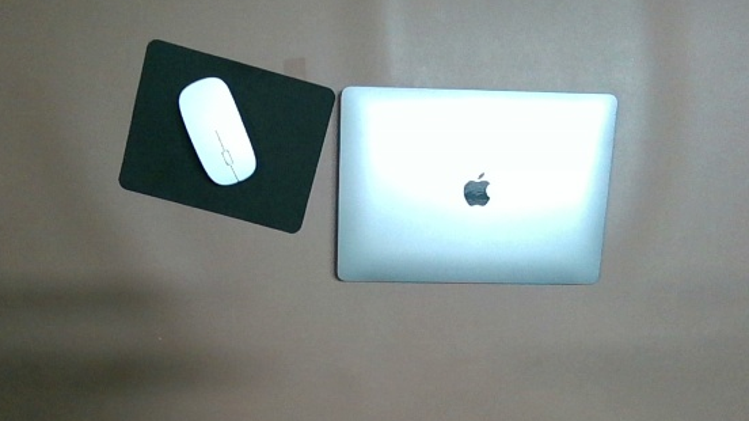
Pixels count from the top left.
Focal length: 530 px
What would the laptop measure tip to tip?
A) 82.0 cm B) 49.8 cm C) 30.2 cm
C
